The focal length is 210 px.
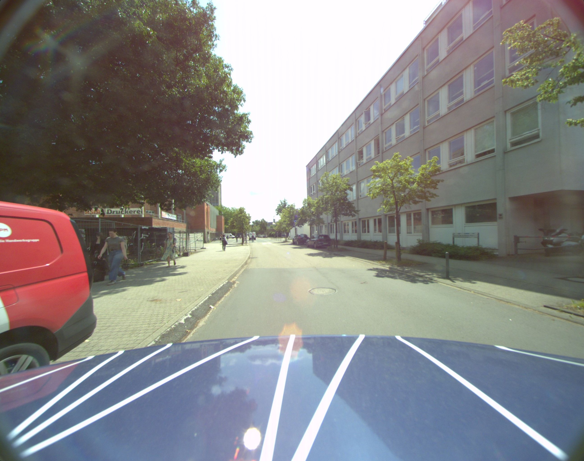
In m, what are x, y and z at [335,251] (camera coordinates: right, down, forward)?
(3.56, 1.60, 17.14)

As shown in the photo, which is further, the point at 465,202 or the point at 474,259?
the point at 465,202

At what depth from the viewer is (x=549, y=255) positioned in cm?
1019

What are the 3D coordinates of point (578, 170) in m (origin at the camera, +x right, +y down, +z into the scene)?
(12.03, -2.62, 8.63)

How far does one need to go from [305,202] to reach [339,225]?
250 inches

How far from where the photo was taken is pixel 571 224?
11126 millimetres

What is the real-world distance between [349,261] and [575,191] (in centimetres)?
972

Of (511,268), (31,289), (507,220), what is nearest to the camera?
(31,289)

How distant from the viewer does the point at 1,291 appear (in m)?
1.64

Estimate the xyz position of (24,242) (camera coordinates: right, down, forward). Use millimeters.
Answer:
(-2450, 93, 1871)

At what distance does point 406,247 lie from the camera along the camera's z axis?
1692 centimetres

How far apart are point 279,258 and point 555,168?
13.9 m

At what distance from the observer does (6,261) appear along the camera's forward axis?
5.60 ft

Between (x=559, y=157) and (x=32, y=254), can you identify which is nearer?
(x=32, y=254)

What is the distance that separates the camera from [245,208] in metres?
33.1

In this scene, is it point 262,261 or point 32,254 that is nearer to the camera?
point 32,254

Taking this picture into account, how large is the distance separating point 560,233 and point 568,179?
7.82ft

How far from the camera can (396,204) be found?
10024 millimetres

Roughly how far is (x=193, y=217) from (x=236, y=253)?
30.2 metres

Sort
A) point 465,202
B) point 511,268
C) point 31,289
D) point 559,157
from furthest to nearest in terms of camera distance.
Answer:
1. point 465,202
2. point 559,157
3. point 511,268
4. point 31,289

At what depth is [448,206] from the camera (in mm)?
13312

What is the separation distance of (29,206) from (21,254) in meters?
18.8

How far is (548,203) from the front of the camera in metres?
10.7
